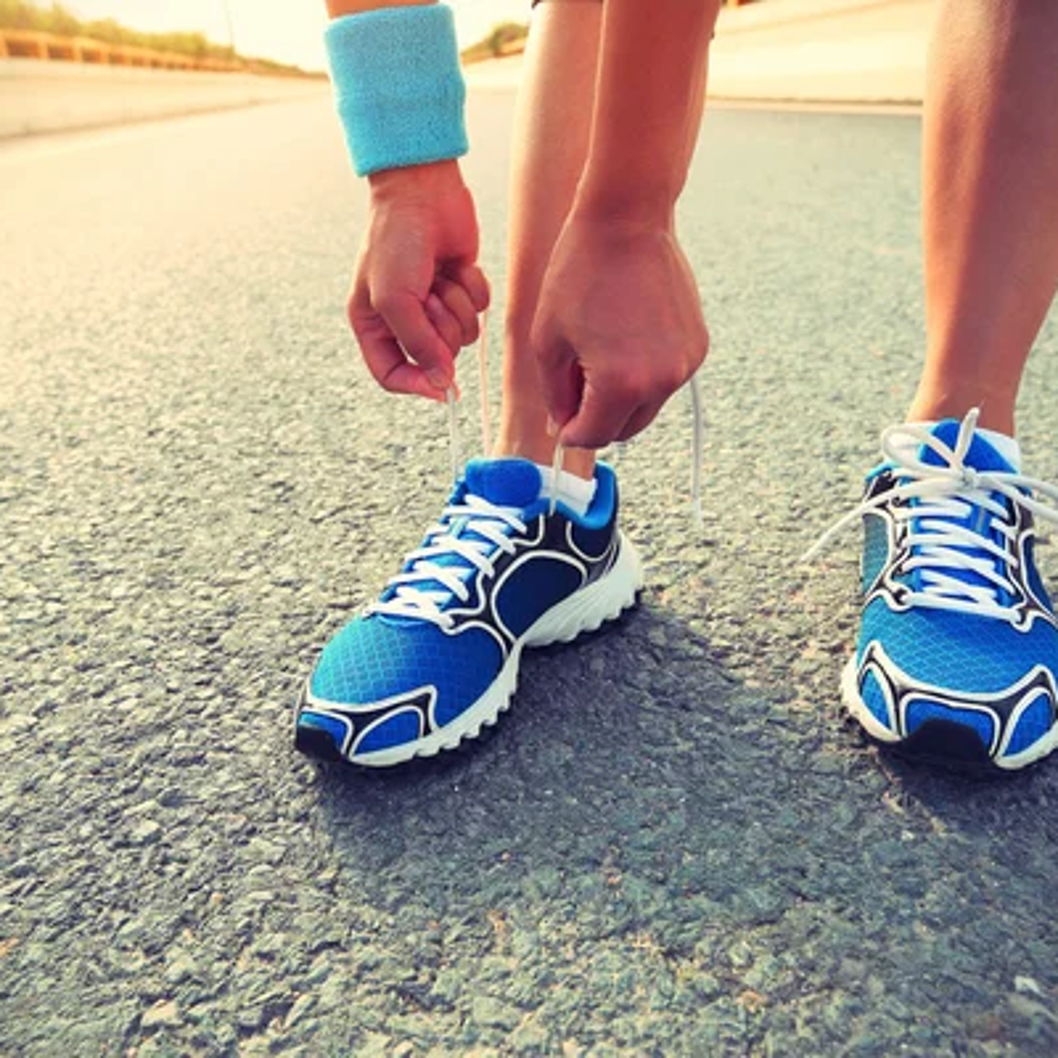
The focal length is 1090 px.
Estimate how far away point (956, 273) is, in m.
0.54
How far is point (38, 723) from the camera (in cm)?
49.2
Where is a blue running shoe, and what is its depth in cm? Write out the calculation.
Location: (958, 604)
Edges: (942, 421), (972, 768)
Size in the image = sqrt((972 - 942)^2 + (768 - 421)^2) = 348 px
Physical size: about 15.4 cm
Distance = focal length * physical size / size in the image = 1090 * 15.4 / 348 = 48.2 cm
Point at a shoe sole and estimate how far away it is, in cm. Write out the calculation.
Location: (506, 678)
Edges: (321, 757), (641, 575)
Size in the image = sqrt((641 - 321)^2 + (757 - 575)^2) = 368 px
Physical size: about 18.2 cm
Distance = focal length * physical size / size in the image = 1090 * 18.2 / 368 = 53.9 cm
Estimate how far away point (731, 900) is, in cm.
39.9
